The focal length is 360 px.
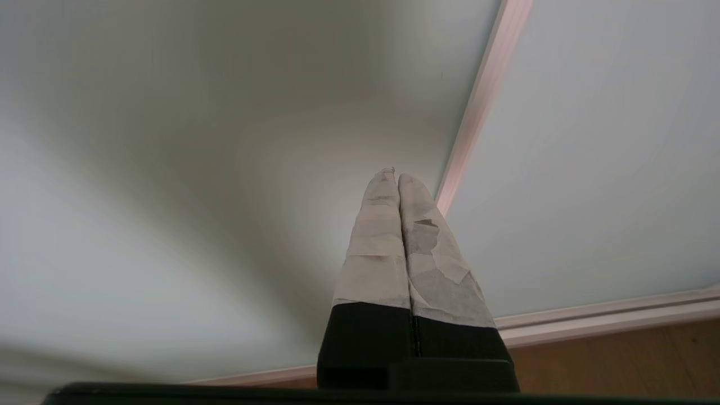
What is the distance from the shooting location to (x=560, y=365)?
850 millimetres

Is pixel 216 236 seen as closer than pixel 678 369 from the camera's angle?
Yes

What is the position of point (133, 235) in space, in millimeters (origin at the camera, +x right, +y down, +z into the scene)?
(-165, 23, 259)

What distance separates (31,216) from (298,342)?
0.432m

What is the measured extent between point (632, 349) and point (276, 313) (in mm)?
908

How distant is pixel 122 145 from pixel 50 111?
0.106 feet

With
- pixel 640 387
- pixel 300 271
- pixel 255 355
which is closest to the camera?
pixel 300 271

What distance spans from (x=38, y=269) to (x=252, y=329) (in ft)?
0.865

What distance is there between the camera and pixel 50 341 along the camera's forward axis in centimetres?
38.7

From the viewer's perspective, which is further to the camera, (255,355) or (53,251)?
(255,355)

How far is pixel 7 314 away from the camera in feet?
1.042

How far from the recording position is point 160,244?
274mm

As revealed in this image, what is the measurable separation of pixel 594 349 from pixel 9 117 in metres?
1.088

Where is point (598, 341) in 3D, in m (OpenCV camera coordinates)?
(0.576, 0.340, 0.887)

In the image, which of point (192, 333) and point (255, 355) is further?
point (255, 355)

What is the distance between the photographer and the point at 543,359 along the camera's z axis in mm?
856

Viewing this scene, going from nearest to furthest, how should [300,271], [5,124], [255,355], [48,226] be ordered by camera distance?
[5,124] → [48,226] → [300,271] → [255,355]

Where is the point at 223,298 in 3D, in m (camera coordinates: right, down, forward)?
(-0.147, 0.099, 0.378)

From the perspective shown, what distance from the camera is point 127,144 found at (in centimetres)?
19.3

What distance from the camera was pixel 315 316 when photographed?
48.7 cm

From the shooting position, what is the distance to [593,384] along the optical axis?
83.3 centimetres

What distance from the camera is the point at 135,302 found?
347 mm

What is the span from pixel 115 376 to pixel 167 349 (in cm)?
14.4
